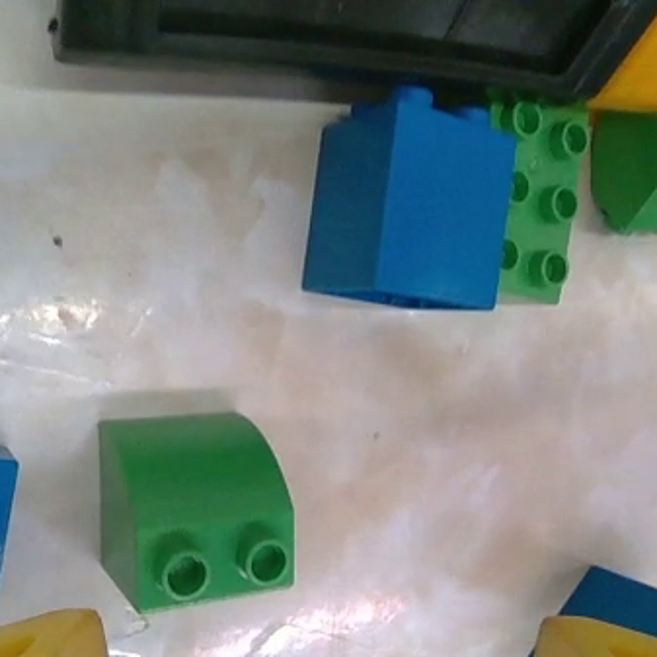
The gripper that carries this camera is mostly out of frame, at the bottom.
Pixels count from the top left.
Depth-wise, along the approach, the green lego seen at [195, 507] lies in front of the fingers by 5 centimetres.
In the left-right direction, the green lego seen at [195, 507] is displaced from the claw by 2 centimetres left.
